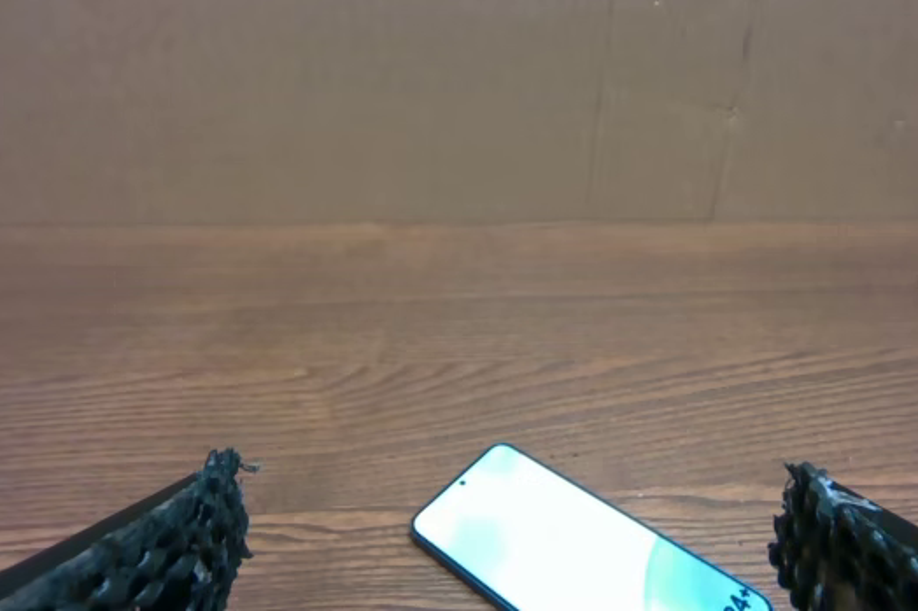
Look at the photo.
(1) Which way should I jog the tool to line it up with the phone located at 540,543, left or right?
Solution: Pretty sure it's right.
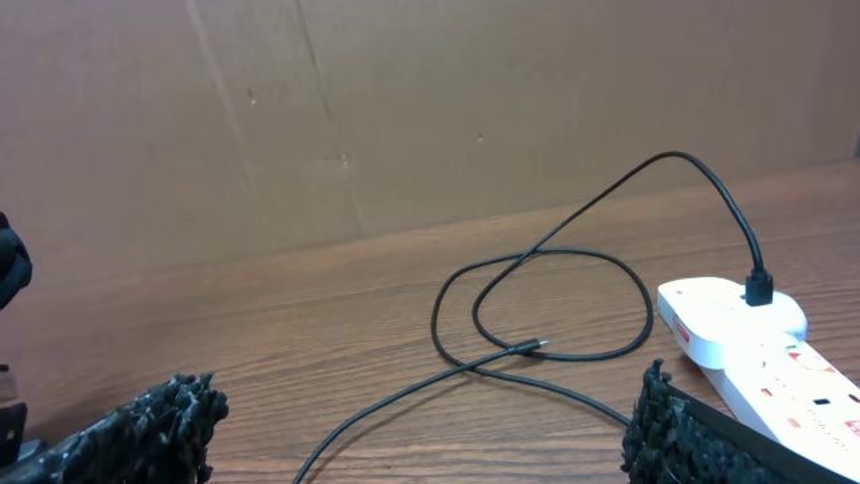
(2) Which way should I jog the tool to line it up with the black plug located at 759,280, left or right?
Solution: Pretty sure it's right.
